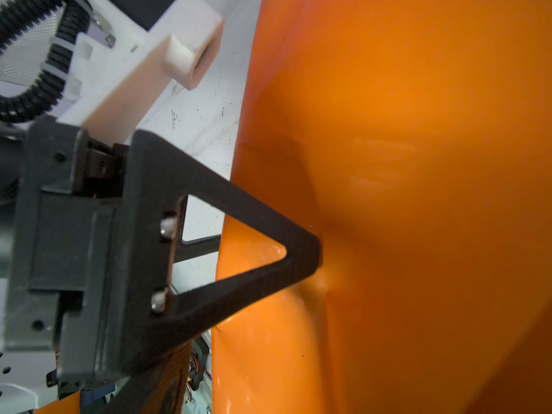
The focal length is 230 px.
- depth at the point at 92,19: 0.087 meters
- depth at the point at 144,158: 0.060 meters
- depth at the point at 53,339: 0.060 meters
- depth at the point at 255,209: 0.085 meters
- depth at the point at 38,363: 0.223 meters
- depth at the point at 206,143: 0.289 meters
